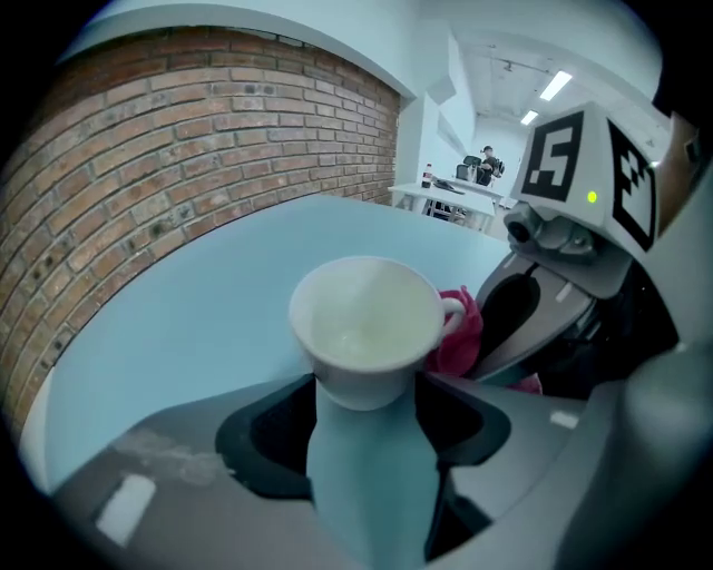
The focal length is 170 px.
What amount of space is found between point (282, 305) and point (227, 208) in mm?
489

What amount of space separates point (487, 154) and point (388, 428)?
412.1 cm

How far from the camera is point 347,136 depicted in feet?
2.21

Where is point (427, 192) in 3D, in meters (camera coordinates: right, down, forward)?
(0.386, -0.564, 0.851)

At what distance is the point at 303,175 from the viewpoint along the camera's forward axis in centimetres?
60.9

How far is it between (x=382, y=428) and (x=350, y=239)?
316 millimetres

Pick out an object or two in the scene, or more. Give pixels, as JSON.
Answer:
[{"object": "mug", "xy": [369, 323]}, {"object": "brick wall", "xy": [167, 168]}]

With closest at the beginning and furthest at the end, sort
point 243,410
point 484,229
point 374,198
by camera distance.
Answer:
point 243,410, point 374,198, point 484,229

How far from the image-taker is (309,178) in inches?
25.11

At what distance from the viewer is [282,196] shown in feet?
1.90

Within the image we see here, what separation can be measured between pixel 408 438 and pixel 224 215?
2.239 ft

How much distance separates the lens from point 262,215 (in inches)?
19.11

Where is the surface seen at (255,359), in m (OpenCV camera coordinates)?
(-0.109, 0.072, 0.152)

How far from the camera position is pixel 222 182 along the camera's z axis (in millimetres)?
379

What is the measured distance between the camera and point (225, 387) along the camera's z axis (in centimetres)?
12.5

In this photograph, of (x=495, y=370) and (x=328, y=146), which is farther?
(x=328, y=146)

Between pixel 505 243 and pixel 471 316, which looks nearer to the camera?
pixel 471 316

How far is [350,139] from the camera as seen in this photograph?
0.70 meters
